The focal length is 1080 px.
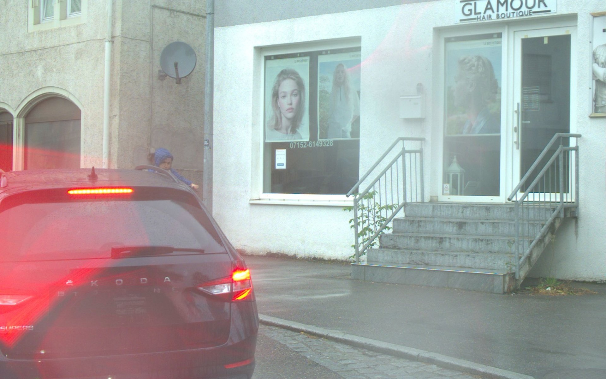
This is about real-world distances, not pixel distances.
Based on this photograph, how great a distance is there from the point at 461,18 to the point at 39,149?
414 inches

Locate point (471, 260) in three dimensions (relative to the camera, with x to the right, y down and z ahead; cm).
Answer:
(199, 86, 1266)

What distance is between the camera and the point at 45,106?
69.7 feet

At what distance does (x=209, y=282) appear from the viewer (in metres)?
5.52

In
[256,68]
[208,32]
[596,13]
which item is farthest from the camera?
[208,32]

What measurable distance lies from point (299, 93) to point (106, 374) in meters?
11.5

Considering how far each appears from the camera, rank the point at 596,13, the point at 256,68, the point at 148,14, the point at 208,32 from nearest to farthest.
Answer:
the point at 596,13 < the point at 256,68 < the point at 148,14 < the point at 208,32

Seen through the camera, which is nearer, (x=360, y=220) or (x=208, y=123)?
(x=360, y=220)

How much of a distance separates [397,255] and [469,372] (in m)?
5.56

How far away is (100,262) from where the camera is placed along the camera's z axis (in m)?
5.45

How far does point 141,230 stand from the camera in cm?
548

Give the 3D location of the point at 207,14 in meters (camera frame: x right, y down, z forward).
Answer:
(-1.81, -3.29, 20.97)

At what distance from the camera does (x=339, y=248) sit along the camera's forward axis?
15783mm

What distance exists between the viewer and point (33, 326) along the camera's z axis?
536cm

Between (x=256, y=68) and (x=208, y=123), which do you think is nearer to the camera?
(x=256, y=68)

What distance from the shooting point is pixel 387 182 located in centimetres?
1516

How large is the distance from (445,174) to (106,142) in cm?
733

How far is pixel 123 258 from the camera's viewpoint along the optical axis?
17.9 feet

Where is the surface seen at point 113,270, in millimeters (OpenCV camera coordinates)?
(-933, 419, 5391)

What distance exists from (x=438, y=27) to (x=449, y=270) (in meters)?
3.77

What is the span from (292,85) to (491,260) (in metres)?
5.40

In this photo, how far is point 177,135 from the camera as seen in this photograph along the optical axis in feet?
66.6
